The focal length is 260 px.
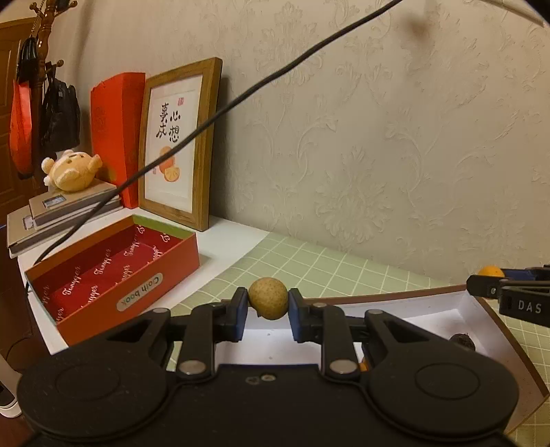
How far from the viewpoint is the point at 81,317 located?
0.208 m

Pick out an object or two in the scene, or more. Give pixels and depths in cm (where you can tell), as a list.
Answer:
- white-lined brown box [457,309]: 27.9 cm
- plush toy [72,170]: 51.9 cm
- green checked mat [309,265]: 39.5 cm
- dark fruit [462,341]
- open red box [113,272]: 36.6 cm
- black cable [241,99]

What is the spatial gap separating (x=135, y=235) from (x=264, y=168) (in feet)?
0.920

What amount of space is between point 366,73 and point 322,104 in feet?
0.300

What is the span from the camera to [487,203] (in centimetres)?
28.8

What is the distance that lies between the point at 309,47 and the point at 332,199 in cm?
27.2

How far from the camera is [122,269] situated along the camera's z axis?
1.233 ft

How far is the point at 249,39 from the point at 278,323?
48.4cm

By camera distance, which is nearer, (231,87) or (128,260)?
(128,260)

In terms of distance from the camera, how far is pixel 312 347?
255 mm

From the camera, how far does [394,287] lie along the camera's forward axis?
339 millimetres

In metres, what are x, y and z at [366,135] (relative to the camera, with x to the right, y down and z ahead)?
(0.152, -0.153, 0.362)

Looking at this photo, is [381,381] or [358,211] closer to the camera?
[381,381]

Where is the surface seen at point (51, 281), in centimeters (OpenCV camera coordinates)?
(-35.1, 7.7, 29.6)

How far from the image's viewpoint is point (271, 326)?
0.912ft

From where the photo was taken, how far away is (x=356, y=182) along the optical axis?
1.310 ft

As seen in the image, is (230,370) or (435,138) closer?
(230,370)

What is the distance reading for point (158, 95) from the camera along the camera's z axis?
0.500 m
